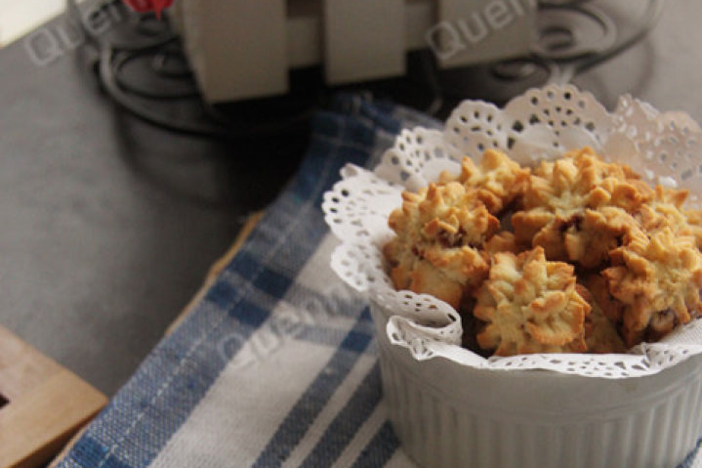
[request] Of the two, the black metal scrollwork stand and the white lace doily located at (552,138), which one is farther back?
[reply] My answer is the black metal scrollwork stand.
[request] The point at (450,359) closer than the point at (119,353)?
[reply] Yes.
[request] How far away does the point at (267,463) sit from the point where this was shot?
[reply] It's about 691 mm away.
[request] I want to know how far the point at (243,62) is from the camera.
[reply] Depth: 827 mm.
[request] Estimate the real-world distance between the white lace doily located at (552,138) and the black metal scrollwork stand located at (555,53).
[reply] Estimated: 191 mm.
